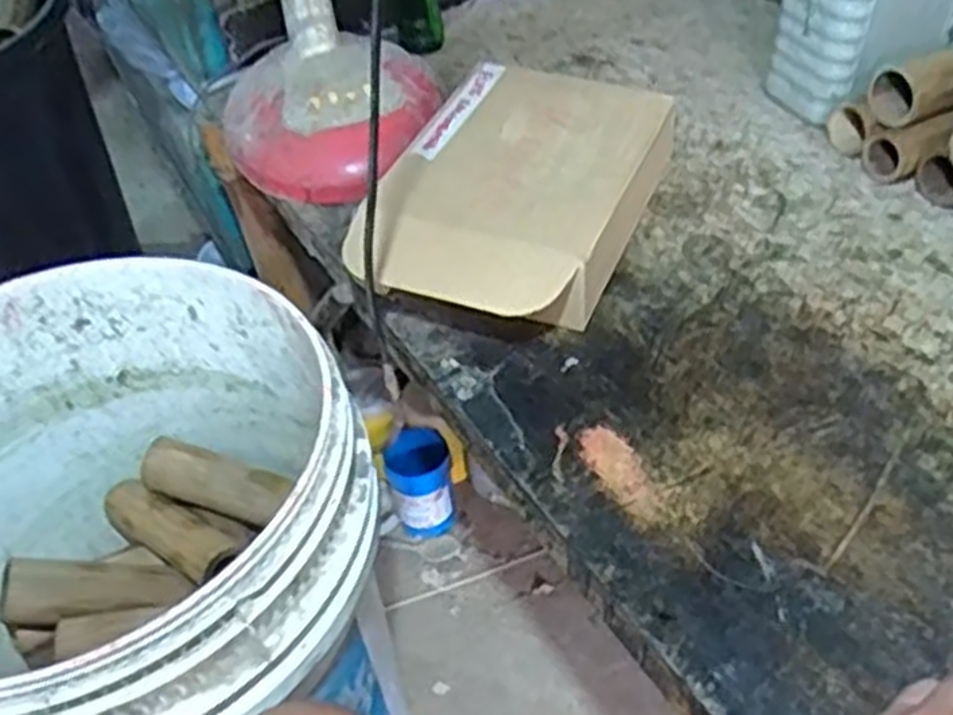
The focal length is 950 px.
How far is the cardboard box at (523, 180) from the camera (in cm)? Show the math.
Edge pixels: (381, 178), (637, 226)
Physical size ~ 23.0 cm
Size in the image = sqrt((637 - 381)**2 + (226 - 178)**2) = 260 px
Distance from the camera = focal length * physical size / size in the image = 950 * 23.0 / 260 = 84.0 cm
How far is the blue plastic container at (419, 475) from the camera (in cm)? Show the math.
Edge pixels: (412, 426), (423, 539)
Physical size ~ 15.2 cm
Size in the image = sqrt((423 - 412)**2 + (539 - 426)**2) = 114 px
Distance from the camera = focal length * physical size / size in the image = 950 * 15.2 / 114 = 126.7 cm
